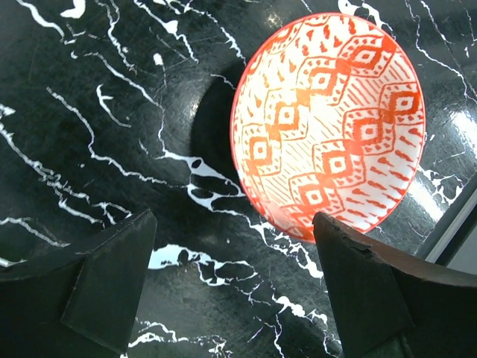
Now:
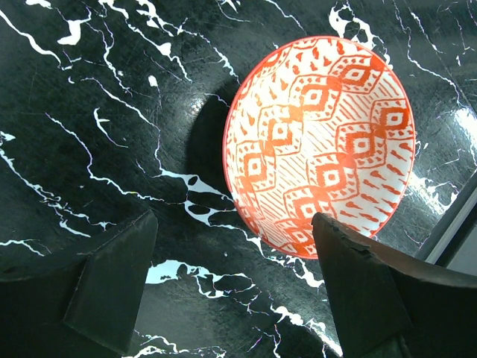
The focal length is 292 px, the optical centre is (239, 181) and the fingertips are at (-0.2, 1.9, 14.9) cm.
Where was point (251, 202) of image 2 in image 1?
[256, 186]
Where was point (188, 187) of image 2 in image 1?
[191, 170]
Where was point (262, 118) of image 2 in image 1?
[269, 101]
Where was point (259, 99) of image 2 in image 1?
[266, 80]
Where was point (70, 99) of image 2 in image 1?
[72, 74]
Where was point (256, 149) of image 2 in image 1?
[261, 132]
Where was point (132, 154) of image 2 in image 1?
[135, 134]
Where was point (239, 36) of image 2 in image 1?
[247, 16]
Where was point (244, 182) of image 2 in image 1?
[249, 165]
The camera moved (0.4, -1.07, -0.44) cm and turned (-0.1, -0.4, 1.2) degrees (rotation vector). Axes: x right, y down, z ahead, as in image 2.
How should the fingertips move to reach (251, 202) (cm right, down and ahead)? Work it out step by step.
In image 1: (256, 186)
Lens distortion: small
With the camera's turn undone = (256, 186) rotated by (0.1, 0.4, -1.2) degrees = (258, 185)
Disparity in y = 185 - 202 = -17 px
Pixels from centre = 185 - 181 = 4 px
Depth = (focal length · move down - pixels from centre · move ahead) / disparity = (292 · (-1.07) - 4 · (-0.44)) / (-17) = (-312.44 - (-1.76)) / (-17) = -310.68 / (-17) = 18.3 cm
Right of the camera = (x - centre x) · depth / focal length = (251 - 239) · 18.3 / 292 = 0.8 cm
Down from the camera = (y - centre y) · depth / focal length = (202 - 181) · 18.3 / 292 = 1.3 cm
From the fingertips = (right, down, depth) - fingertips = (0.8, 1.3, 18.3) - (-0.2, 1.9, 14.9) = (1.0, -0.6, 3.4) cm
Between the fingers? no
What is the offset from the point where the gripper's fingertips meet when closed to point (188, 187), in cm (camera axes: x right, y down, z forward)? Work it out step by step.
In image 1: (191, 170)
Lens distortion: small
With the camera's turn undone = (191, 170) rotated by (0.1, 0.4, -1.2) degrees = (193, 170)
Disparity in y = 170 - 187 = -17 px
Pixels from centre = 170 - 181 = -11 px
Depth = (focal length · move down - pixels from centre · move ahead) / disparity = (292 · (-1.07) - (-11) · (-0.44)) / (-17) = (-312.44 - 4.84) / (-17) = -317.28 / (-17) = 18.7 cm
Right of the camera = (x - centre x) · depth / focal length = (188 - 239) · 18.7 / 292 = -3.3 cm
Down from the camera = (y - centre y) · depth / focal length = (187 - 181) · 18.7 / 292 = 0.4 cm
From the fingertips = (right, down, depth) - fingertips = (-3.3, 0.4, 18.7) - (-0.2, 1.9, 14.9) = (-3.1, -1.5, 3.8) cm
Between the fingers? no
